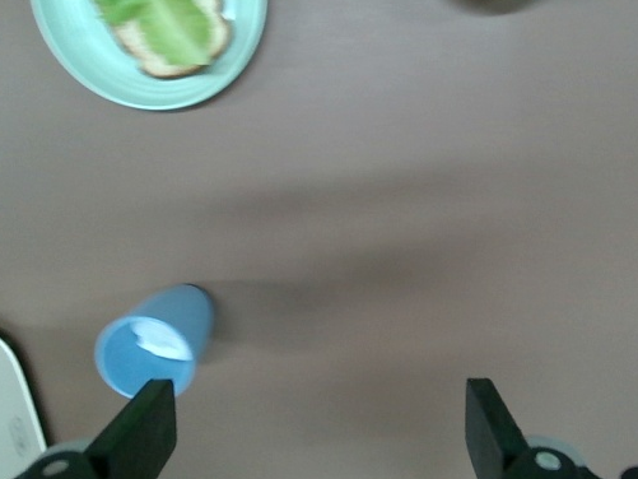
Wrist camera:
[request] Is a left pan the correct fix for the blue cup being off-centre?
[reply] Yes
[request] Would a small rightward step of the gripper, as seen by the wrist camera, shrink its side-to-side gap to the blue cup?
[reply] No
